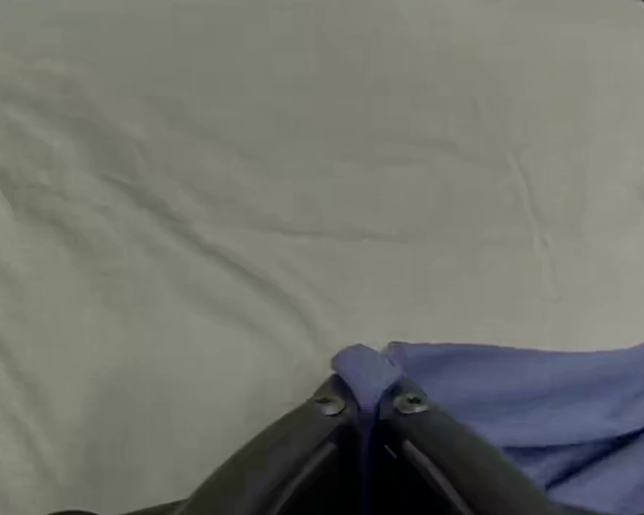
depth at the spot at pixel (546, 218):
23.6 centimetres
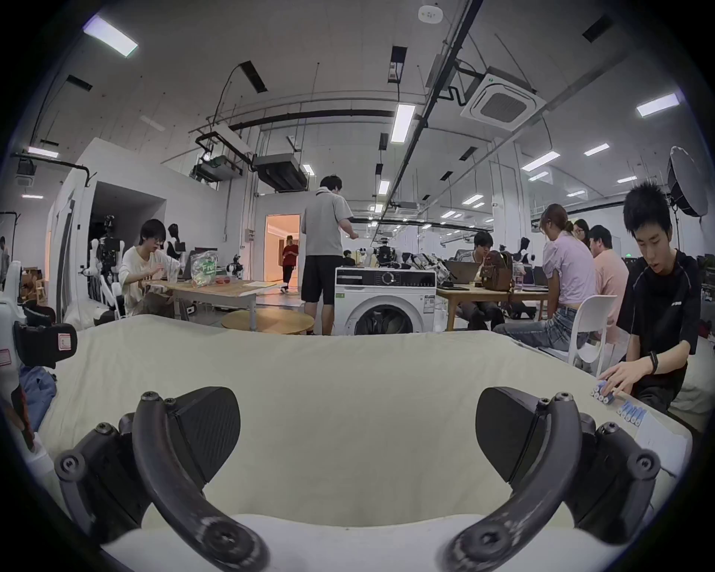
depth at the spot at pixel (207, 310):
335.0 centimetres
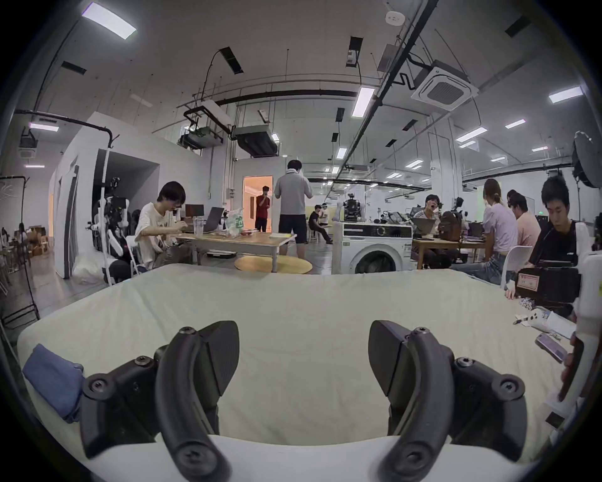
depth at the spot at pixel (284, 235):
133.8 centimetres
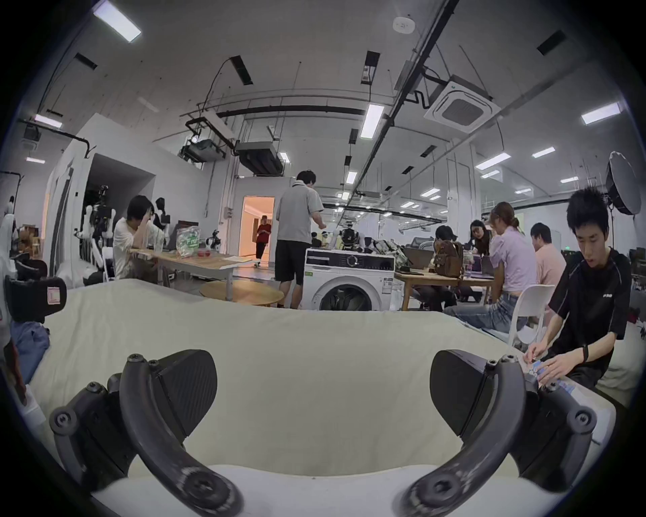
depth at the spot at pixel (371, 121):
305.5 centimetres
